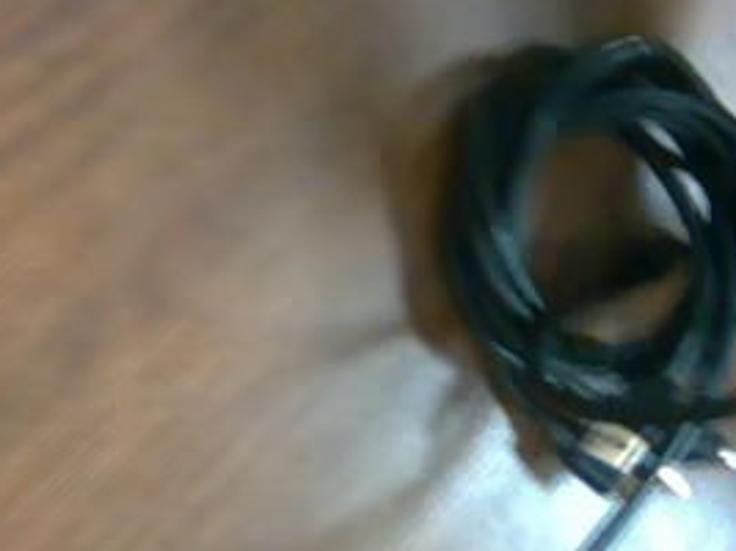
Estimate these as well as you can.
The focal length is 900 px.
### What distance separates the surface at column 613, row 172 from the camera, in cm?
Around 33 centimetres.

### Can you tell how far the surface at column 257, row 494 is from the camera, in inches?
Around 10 inches.

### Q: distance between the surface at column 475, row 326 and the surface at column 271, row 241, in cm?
Around 7 centimetres.

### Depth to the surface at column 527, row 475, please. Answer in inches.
Around 12 inches.

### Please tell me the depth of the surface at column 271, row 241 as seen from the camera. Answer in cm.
Around 27 centimetres.

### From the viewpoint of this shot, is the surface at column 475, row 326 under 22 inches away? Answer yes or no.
Yes.

